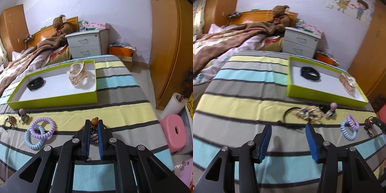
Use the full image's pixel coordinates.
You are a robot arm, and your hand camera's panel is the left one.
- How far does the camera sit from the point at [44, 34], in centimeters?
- 126.3 centimeters or so.
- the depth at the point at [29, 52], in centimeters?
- It's about 98.0 centimeters away.
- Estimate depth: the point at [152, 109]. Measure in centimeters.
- Depth: 15.9 centimeters.
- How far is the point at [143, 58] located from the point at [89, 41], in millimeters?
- That's roughly 857 millimeters.
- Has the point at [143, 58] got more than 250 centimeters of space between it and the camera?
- No
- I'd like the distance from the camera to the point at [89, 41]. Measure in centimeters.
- It's roughly 83.3 centimeters from the lens.
